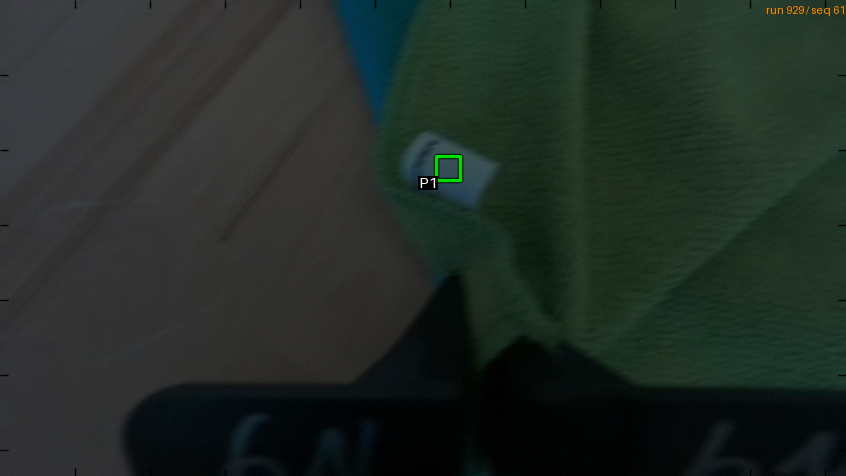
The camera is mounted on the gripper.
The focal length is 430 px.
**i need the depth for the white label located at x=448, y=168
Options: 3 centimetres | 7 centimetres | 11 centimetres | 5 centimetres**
11 centimetres

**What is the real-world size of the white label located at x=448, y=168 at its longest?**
2 centimetres.

